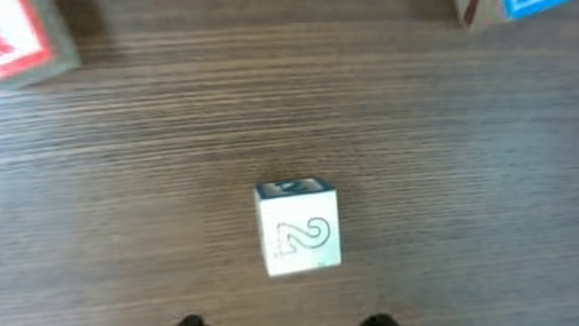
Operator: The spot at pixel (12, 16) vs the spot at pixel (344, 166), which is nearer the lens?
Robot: spot at pixel (12, 16)
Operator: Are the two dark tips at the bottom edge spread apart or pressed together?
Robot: The two dark tips are spread apart.
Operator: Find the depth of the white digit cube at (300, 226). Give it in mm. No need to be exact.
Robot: 164
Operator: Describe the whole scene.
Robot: A small white block marked with the numeral 2 sits on a brown wood-grain surface. Parts of two other blocks show at the top, one with a red-bordered face on the left and one with a blue face on the right. Two dark, blurry tips poke in at the bottom edge.
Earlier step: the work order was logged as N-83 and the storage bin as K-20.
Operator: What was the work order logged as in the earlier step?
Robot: The work order was logged as N-83.
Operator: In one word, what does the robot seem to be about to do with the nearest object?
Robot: Grasping
